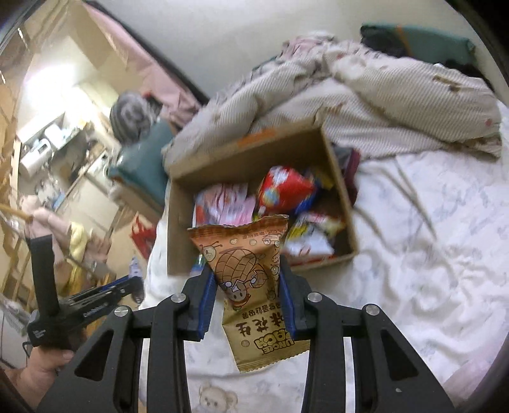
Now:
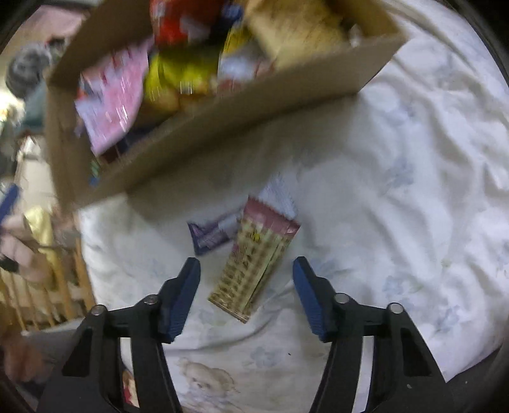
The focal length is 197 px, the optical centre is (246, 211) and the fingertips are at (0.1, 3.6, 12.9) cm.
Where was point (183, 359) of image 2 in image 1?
[205, 384]
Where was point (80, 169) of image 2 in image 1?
[186, 252]
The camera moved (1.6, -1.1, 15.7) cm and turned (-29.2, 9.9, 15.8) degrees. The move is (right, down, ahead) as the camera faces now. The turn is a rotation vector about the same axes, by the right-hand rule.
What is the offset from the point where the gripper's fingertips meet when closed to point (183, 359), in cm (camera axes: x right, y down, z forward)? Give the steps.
In image 1: (205, 384)
Lens distortion: too large to triangulate
Depth ≈ 16.1 cm
Right of the camera ≈ -7.0 cm
Down from the camera ≈ 16.3 cm
From the fingertips = (right, down, depth) - fingertips = (-7.0, 16.3, 16.1) - (0.1, 3.6, 12.9) = (-7.1, 12.7, 3.2) cm
If I closed now, would that point be between the fingertips? no
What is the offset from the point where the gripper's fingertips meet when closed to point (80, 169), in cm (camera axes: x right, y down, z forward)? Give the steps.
In image 1: (186, 252)
Lens distortion: too large to triangulate
Depth ≈ 15.5 cm
Right of the camera ≈ -18.4 cm
Down from the camera ≈ -4.7 cm
From the fingertips = (right, down, depth) - fingertips = (-18.4, -4.7, 15.5) - (0.1, 3.6, 12.9) = (-18.5, -8.3, 2.6) cm
If I closed now, would that point be between the fingertips? no
